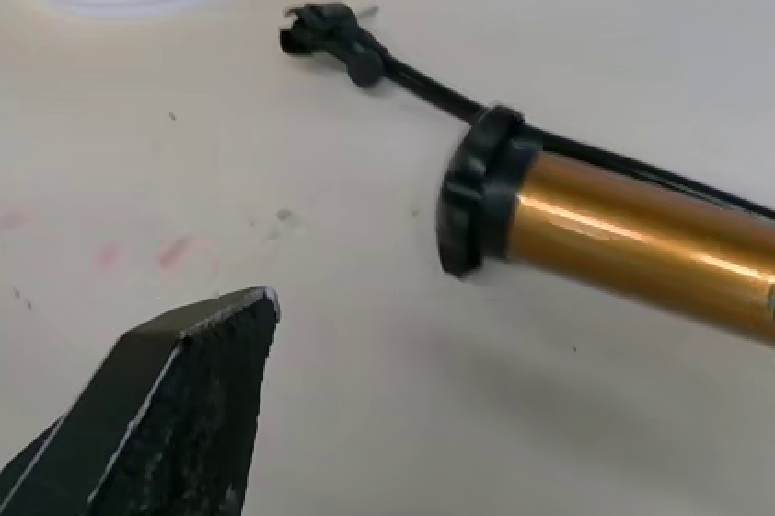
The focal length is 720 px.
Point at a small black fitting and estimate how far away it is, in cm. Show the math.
Location: (488, 166)
Edges: (455, 276), (509, 109)
Size in the image = √((509 − 455)² + (276 − 109)²) = 176 px
Physical size ≈ 4.7 cm
Distance from the camera = focal length × physical size ÷ size in the image = 720 × 4.7 ÷ 176 = 19.2 cm
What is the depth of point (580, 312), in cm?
19.8
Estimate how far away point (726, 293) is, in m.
0.170
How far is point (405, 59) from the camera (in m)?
0.265
